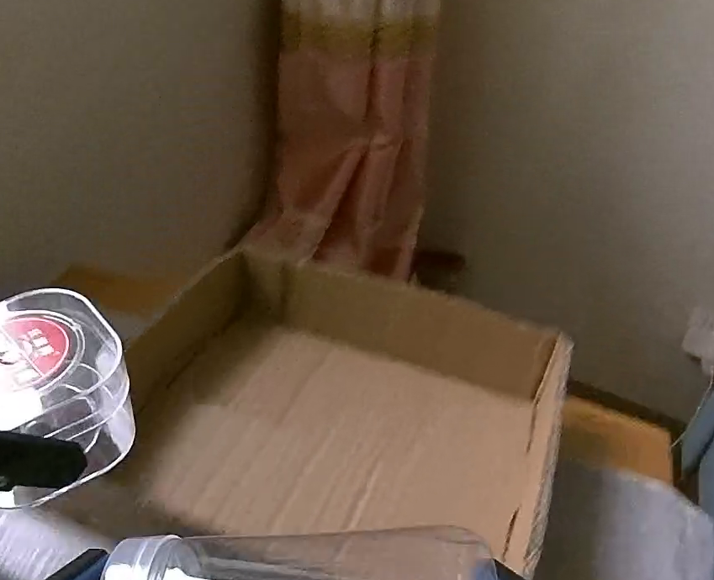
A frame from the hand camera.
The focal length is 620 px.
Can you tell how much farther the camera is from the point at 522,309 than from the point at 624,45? The point at 522,309 is farther by 29.2 cm.
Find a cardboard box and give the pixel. 349,413
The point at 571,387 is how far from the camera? 133.0 cm.
